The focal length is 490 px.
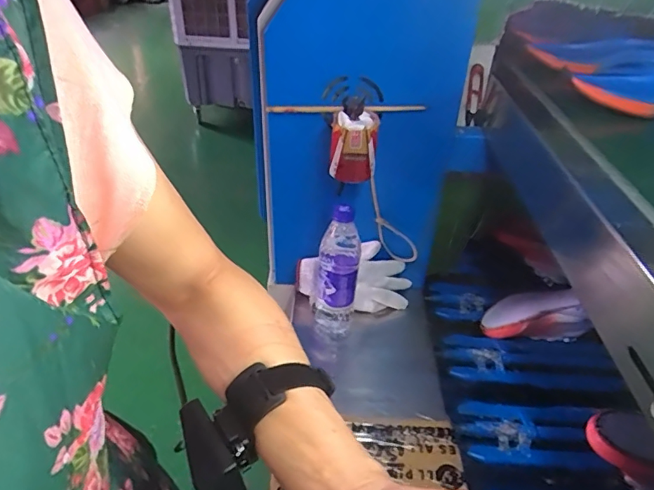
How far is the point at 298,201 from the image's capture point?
81.5cm

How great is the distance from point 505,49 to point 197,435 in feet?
2.246

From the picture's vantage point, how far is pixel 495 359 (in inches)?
32.01

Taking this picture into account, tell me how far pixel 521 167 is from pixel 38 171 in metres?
0.548

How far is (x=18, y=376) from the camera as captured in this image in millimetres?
178

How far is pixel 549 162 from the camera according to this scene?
52.1 cm

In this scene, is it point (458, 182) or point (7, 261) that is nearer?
point (7, 261)

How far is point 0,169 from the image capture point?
0.556ft

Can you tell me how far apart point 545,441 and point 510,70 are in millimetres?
541

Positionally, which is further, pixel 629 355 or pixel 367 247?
pixel 367 247

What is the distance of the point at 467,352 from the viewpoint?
2.698 ft

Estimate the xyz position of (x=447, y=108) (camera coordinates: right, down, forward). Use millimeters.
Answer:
(177, -201, 728)

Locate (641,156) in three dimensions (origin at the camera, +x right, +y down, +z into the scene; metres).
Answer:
(0.390, -0.110, 0.621)

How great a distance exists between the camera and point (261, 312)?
1.208ft

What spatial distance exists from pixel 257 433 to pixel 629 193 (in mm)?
388

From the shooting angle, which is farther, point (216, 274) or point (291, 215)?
point (291, 215)

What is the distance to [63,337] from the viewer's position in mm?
200

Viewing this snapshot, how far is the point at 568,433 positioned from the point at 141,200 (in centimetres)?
68.0

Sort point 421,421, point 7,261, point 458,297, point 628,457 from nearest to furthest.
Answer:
point 7,261, point 628,457, point 421,421, point 458,297

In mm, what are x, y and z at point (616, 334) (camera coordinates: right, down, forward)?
(225, 70, 385)

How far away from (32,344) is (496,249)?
0.916 metres

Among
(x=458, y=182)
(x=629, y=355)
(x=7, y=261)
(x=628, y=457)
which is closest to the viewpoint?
(x=7, y=261)

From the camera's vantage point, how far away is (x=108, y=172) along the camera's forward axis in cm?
25.4
